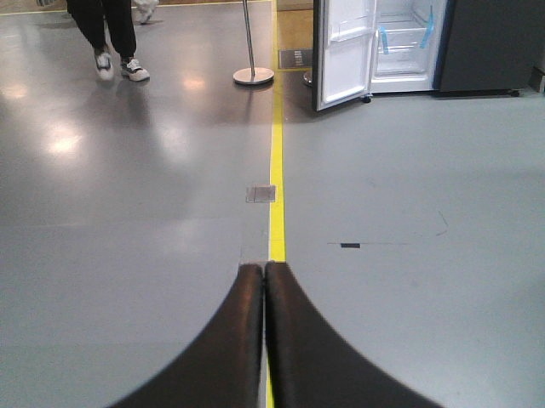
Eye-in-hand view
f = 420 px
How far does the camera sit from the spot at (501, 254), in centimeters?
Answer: Approximately 145.0 centimeters.
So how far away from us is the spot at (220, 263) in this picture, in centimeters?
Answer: About 146.5 centimeters from the camera.
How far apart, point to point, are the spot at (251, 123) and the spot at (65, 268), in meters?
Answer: The distance is about 1.308 meters.
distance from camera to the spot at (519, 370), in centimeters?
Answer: It's about 110.3 centimeters away.
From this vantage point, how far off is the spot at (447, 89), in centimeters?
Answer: Around 252.8 centimeters.
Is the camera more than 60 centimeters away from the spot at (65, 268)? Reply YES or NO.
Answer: YES
